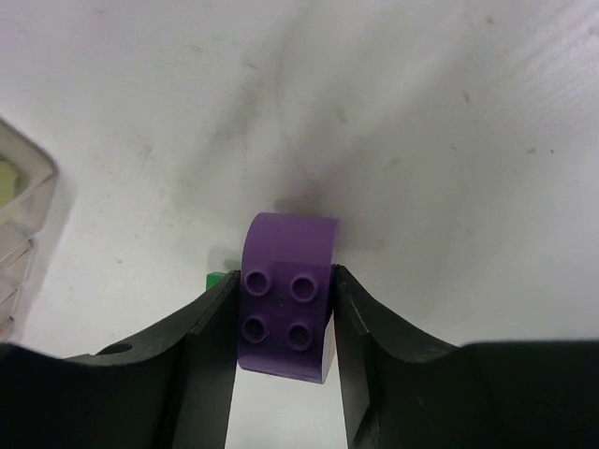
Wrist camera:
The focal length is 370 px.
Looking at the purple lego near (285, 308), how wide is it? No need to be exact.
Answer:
roughly 3 centimetres
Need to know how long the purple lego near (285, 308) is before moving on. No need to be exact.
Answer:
roughly 6 centimetres
